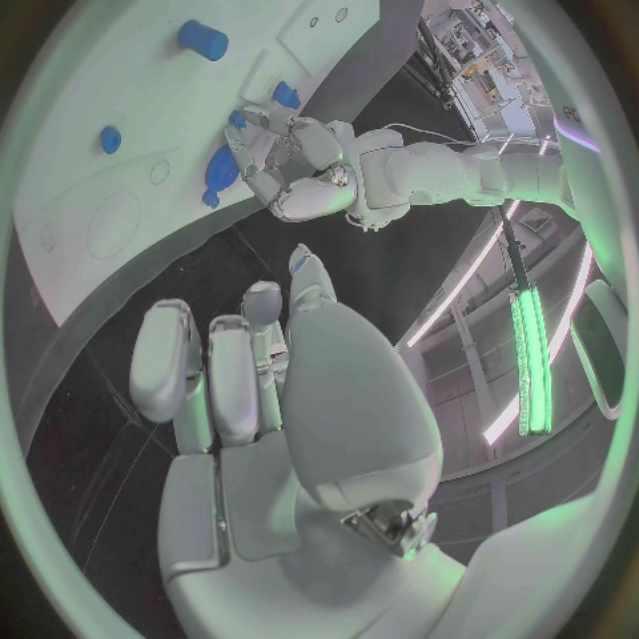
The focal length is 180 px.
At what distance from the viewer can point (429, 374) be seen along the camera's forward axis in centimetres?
257.9

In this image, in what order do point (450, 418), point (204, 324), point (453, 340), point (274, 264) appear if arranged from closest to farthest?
point (204, 324), point (274, 264), point (450, 418), point (453, 340)

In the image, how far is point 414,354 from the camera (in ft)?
8.268

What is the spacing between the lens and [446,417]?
1.967 metres

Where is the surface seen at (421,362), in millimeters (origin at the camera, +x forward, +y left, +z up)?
(2637, -1807, -595)

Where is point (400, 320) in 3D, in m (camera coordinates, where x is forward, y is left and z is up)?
(1.205, -0.628, -0.011)

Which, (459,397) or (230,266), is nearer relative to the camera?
(230,266)

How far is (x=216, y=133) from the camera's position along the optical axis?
15.0cm

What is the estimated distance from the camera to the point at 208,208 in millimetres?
250

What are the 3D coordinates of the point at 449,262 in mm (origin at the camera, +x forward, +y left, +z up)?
(1005, -943, 308)

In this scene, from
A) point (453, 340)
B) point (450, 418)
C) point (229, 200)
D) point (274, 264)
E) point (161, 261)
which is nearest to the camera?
point (161, 261)

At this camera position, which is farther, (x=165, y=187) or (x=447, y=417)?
(x=447, y=417)

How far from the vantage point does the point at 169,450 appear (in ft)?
1.609

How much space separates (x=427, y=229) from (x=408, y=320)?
53.4 cm

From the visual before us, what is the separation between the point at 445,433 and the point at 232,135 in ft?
9.603

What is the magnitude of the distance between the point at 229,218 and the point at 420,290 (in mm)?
1184

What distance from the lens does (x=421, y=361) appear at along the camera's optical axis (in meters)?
2.644

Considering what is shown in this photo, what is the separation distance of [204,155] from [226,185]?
0.059 m

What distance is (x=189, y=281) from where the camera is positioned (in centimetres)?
57.8

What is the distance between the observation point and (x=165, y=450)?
18.77 inches

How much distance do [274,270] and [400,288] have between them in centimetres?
79.1

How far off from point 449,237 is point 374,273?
0.569 m
